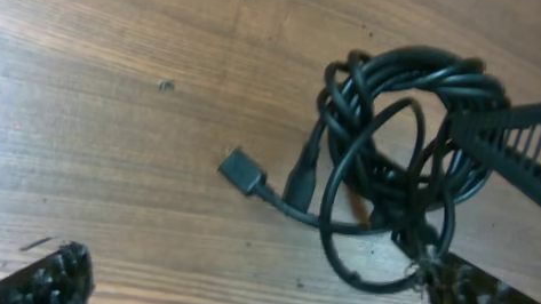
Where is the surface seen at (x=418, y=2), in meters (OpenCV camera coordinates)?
(0.145, -0.147, 0.359)

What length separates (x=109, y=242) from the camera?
0.236m

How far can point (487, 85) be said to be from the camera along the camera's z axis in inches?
7.66

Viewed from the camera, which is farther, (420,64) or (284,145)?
(284,145)

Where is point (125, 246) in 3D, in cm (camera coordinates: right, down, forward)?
(-9.4, 6.1, 24.0)

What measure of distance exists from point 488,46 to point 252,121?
0.951 feet

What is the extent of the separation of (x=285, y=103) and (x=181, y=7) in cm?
10.6

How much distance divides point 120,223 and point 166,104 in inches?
3.32

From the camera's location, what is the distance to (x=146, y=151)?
24.9 centimetres

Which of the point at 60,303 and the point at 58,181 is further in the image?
the point at 58,181

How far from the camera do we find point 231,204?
10.63 inches

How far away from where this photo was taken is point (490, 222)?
0.374m

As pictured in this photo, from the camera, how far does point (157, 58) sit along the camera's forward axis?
0.256 m

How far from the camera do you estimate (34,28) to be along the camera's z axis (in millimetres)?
227

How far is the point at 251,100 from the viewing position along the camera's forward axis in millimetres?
282

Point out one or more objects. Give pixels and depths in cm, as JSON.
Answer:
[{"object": "loose plug", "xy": [240, 168], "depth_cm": 27.0}]

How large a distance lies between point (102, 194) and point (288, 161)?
0.135 meters

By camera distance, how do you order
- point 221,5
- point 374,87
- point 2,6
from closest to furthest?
point 374,87 < point 2,6 < point 221,5
